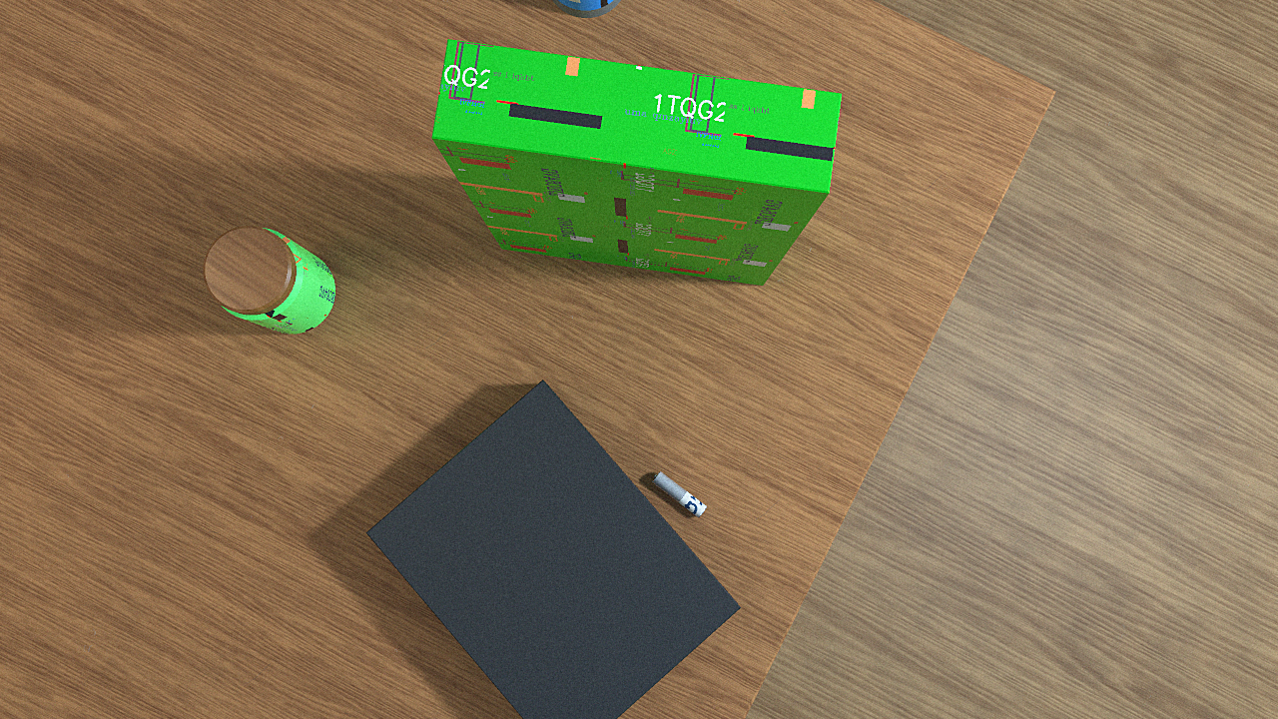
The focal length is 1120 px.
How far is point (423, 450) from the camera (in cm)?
85.0
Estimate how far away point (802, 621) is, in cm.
155.3
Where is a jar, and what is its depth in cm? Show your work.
Pixel: (269, 280)
Opposite edges: (248, 321), (289, 240)
Size in the image = sqrt((289 - 248)^2 + (321 - 240)^2) = 91 px
Real size ≈ 6.1 cm
Distance = focal length * real size / size in the image = 1120 * 6.1 / 91 = 75.1 cm
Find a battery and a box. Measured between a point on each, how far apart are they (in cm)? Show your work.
Battery: at (679, 494), depth ≈ 83.6 cm
Box: at (634, 160), depth ≈ 56.6 cm
Offset across the image ≈ 20.4 cm
Depth offset = 83.6 - 56.6 = 27.0 cm
Total distance = sqrt(offset across the image^2 + depth offset^2) = sqrt(20.4^2 + 27.0^2) = 33.8 cm
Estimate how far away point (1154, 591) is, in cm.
155.8
